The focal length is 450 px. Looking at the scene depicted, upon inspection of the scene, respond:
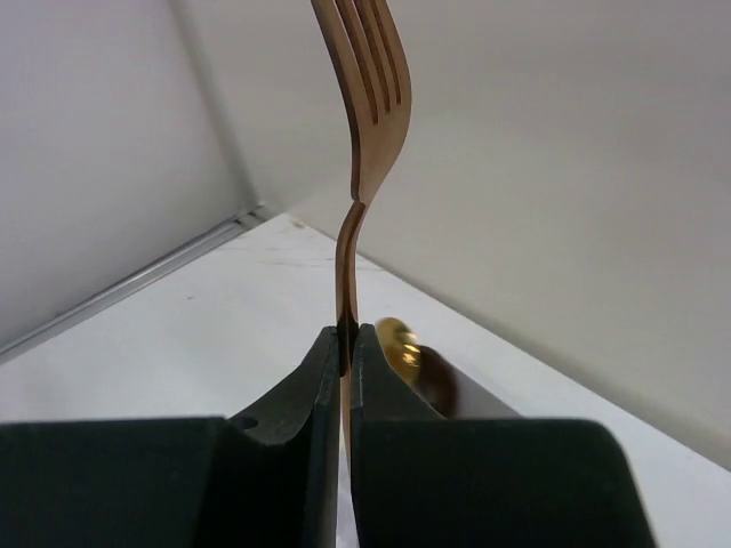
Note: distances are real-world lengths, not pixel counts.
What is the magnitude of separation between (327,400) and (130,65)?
2.372 ft

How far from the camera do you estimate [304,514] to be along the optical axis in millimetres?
59

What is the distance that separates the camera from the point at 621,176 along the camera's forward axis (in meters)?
0.290

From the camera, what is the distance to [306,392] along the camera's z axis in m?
0.090

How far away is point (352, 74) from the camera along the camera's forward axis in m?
0.102

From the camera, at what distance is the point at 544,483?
3.0 cm

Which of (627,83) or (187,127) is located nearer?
(627,83)

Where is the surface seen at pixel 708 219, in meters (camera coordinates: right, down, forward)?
(0.203, -0.034, 0.265)

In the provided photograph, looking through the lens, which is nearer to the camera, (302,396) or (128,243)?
(302,396)

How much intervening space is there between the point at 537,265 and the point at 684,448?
0.186 metres

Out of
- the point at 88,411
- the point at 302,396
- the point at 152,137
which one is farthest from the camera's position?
the point at 152,137

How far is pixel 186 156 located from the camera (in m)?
0.747

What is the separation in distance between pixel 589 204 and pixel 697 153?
0.076 m

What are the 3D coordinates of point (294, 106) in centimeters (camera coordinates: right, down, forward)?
(-8.9, -20.7, 54.6)

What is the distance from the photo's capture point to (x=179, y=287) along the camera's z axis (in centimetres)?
63.4

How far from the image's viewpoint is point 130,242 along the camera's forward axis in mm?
745

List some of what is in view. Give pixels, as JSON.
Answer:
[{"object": "fork", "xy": [368, 127]}]

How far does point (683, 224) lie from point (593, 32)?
0.128 metres
